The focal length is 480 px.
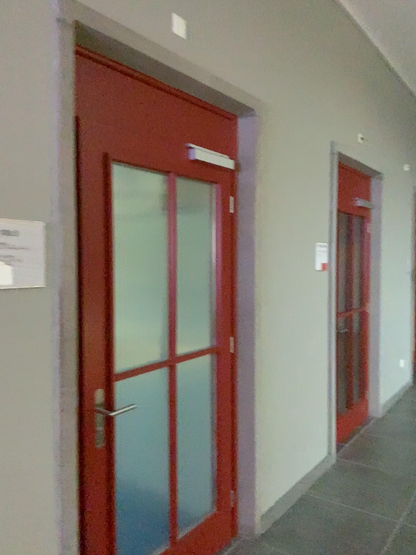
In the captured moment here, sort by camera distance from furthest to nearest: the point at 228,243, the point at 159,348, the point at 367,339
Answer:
the point at 367,339
the point at 228,243
the point at 159,348

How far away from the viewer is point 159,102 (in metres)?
2.13

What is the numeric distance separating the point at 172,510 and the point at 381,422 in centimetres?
295

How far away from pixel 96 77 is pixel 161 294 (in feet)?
3.08

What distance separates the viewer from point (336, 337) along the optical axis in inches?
158

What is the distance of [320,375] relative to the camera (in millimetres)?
3544

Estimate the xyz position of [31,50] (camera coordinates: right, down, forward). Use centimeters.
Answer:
(-56, -71, 149)

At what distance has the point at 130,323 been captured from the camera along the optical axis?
208 cm

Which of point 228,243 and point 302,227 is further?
point 302,227

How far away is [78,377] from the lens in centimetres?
170

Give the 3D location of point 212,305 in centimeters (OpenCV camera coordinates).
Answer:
(3, 17, 277)

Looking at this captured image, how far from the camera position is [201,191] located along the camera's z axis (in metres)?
2.75

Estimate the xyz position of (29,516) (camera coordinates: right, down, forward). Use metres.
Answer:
(-0.58, 0.77, 1.53)

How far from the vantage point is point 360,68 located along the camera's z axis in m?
4.18

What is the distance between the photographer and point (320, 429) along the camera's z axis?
3595mm

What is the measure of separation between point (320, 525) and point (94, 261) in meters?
2.14

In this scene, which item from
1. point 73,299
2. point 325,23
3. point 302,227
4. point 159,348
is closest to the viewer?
point 73,299

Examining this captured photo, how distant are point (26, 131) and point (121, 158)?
48 cm

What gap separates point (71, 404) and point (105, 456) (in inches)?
13.9

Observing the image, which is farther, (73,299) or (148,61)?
(148,61)

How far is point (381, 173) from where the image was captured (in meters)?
4.68

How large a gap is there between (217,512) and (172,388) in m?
0.92

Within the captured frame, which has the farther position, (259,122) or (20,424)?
(259,122)
